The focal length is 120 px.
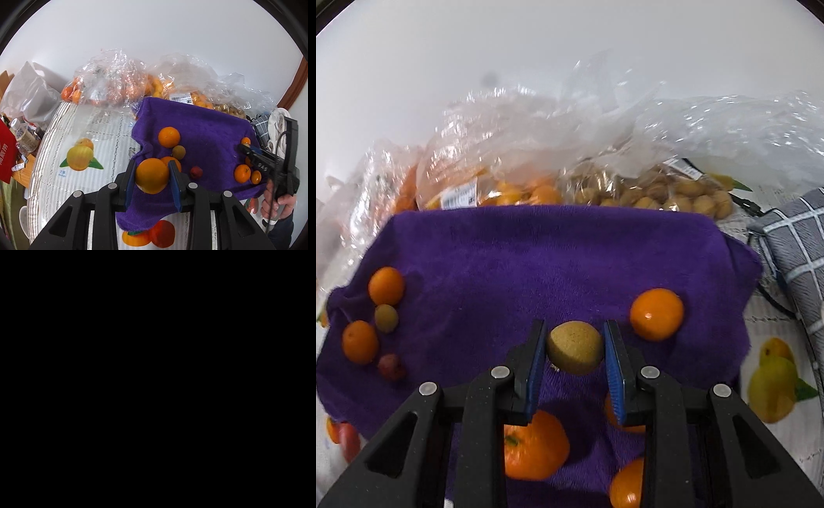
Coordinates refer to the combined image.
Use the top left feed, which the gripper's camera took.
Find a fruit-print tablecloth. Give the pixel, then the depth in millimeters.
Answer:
(80, 157), 181 millimeters

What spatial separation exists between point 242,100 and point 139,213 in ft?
1.220

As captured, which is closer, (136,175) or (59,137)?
(136,175)

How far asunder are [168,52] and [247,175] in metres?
0.356

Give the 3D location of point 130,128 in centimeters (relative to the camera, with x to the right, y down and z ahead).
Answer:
(-4.4, -1.1, 23.5)

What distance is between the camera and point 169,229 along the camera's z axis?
0.459 feet

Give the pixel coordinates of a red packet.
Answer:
[6, 154]

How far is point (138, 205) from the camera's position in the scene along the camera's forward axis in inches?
5.03

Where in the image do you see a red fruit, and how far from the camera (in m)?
(196, 172), 0.182 m

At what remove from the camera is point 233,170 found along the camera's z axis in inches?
8.40

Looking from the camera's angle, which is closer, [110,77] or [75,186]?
[75,186]

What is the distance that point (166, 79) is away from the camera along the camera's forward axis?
254 millimetres

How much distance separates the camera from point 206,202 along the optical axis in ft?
0.188

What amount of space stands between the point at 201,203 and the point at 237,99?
0.347 m

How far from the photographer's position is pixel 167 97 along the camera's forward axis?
271 mm

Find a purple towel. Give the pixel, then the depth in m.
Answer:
(202, 123), 0.274 m

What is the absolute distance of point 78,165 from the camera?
17.3cm

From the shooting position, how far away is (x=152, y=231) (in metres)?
0.135

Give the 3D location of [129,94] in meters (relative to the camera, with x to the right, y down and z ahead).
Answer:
(-0.050, -0.085, 0.244)

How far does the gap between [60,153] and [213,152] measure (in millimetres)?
315

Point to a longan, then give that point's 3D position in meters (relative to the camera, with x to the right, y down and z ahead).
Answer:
(178, 152), at (0.045, 0.032, 0.197)

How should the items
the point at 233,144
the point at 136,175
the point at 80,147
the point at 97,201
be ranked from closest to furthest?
the point at 97,201 < the point at 136,175 < the point at 80,147 < the point at 233,144
